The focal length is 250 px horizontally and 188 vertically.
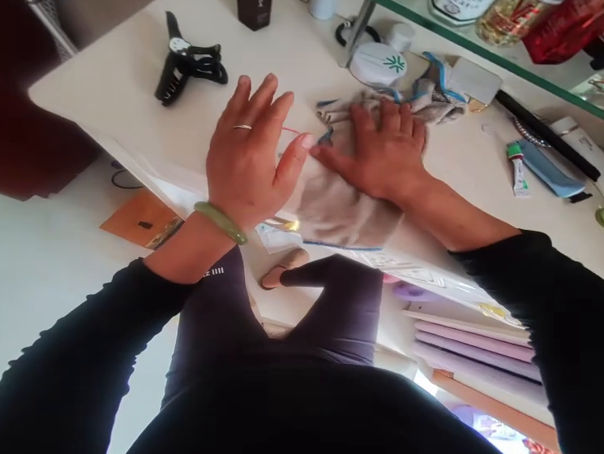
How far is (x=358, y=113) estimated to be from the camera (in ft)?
1.021

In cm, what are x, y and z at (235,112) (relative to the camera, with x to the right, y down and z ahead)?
(-5.7, -12.8, 22.8)

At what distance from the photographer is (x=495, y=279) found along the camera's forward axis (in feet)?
0.777

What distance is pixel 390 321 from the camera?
3.436 feet

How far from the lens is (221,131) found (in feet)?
0.756

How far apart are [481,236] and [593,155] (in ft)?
1.127

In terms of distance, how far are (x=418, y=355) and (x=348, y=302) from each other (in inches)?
28.86

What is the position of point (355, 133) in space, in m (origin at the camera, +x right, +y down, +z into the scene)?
(0.061, -0.139, 0.302)

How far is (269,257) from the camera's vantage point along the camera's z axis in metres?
0.956

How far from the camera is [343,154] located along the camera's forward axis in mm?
297

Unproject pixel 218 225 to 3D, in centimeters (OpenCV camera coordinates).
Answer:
(-7.3, 0.0, 22.1)

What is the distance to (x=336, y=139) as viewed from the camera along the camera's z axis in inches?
12.05

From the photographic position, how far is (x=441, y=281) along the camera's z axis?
38.5 centimetres

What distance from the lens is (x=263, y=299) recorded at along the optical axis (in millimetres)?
914
